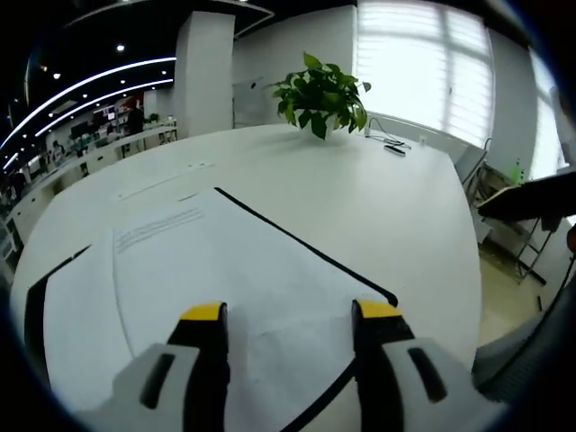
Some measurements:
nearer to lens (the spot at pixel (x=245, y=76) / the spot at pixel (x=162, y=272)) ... spot at pixel (x=162, y=272)
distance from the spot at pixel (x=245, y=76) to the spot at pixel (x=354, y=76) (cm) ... 222.7
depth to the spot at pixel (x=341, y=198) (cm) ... 30.0
